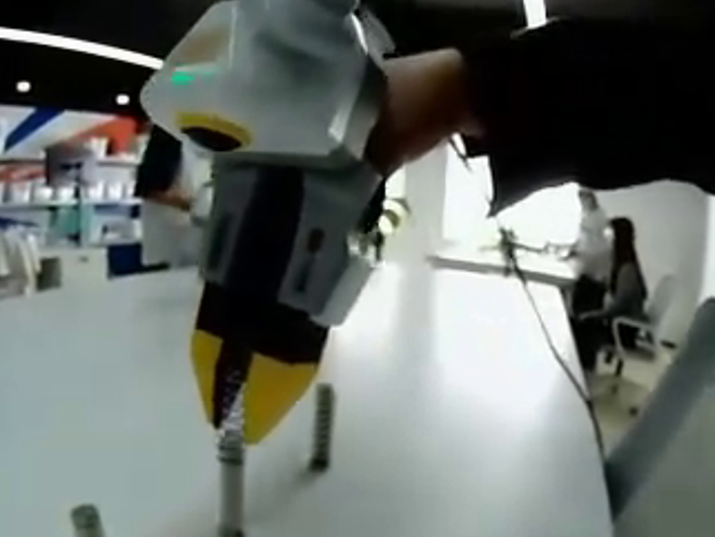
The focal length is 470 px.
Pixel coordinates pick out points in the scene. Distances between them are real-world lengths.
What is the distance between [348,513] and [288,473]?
5.9 cm

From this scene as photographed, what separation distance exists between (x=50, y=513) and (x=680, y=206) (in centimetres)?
526.9

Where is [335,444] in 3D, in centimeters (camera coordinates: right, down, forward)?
(-1.6, 13.2, 33.9)

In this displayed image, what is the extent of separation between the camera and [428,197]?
188.33 inches

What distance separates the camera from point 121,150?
4.834 m

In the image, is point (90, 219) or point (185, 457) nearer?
point (185, 457)

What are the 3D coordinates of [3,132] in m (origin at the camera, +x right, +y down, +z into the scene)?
(-3.557, -1.684, 3.795)

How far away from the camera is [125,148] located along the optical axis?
4.877 metres

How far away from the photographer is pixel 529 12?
3.316 meters

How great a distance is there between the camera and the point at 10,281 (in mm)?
2288

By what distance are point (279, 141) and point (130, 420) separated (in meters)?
0.298

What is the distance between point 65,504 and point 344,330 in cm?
55.2

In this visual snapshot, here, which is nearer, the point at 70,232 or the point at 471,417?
the point at 471,417

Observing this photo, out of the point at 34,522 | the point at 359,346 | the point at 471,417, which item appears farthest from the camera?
the point at 359,346

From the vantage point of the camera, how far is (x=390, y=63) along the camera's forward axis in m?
0.210

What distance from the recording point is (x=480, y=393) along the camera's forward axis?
0.486 m

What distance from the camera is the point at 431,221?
185.77 inches

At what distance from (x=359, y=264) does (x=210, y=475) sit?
0.187 meters

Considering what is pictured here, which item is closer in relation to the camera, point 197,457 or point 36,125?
point 197,457

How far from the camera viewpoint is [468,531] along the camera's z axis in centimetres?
23.6

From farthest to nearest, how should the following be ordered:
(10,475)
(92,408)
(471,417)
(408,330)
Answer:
(408,330) > (471,417) > (92,408) > (10,475)

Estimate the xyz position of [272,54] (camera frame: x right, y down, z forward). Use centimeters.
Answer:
(-2.6, -7.2, 14.3)

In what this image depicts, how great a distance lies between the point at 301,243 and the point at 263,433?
85mm
